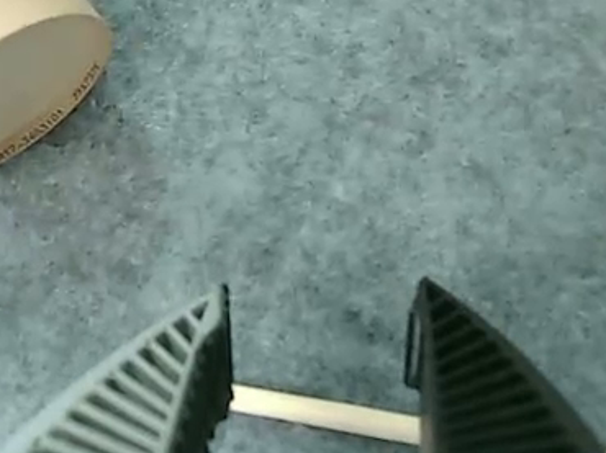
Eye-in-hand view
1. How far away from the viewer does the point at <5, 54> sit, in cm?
14.0 cm
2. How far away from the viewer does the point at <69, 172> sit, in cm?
18.6 cm
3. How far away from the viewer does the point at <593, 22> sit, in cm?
18.5 cm
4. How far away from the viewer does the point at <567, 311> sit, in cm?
17.2 cm
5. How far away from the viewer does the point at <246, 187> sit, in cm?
18.2 cm
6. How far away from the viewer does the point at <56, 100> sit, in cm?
17.2 cm
